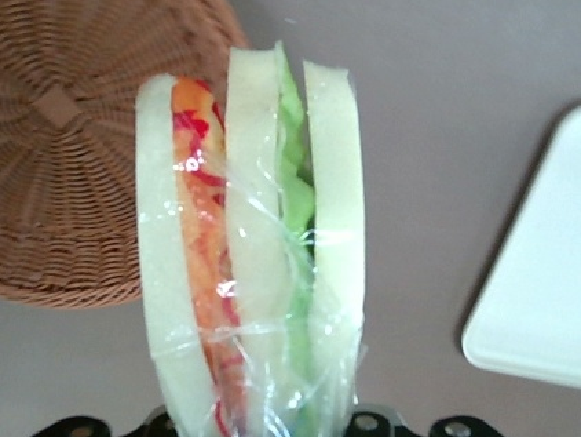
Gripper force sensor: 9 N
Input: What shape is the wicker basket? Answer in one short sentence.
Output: The wicker basket looks round.
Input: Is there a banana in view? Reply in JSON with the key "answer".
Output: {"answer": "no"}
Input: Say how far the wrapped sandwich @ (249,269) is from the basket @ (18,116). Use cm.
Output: That's roughly 36.0 cm.
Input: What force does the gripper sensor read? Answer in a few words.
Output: 9 N
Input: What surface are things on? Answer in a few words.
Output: A plain grey surface.
